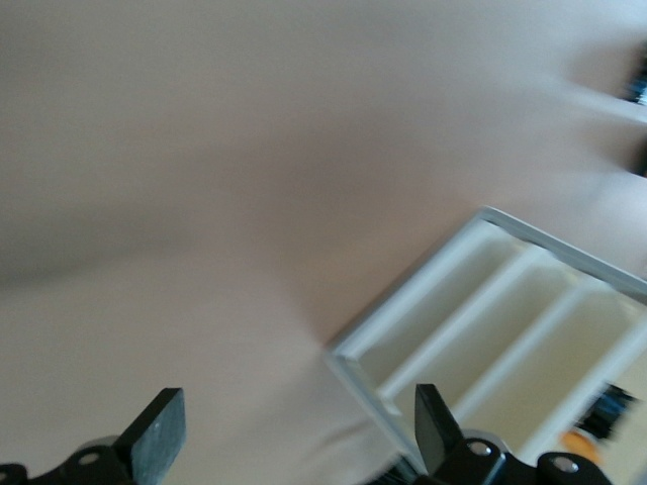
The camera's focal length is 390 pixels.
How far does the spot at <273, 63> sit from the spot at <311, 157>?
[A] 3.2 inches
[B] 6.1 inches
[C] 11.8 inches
A
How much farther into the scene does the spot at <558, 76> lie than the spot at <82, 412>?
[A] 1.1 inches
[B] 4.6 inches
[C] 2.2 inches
B
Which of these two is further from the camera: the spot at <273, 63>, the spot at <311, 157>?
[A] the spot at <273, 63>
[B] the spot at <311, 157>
B
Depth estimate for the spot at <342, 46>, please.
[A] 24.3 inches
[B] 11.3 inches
B
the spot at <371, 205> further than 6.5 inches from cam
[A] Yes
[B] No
A
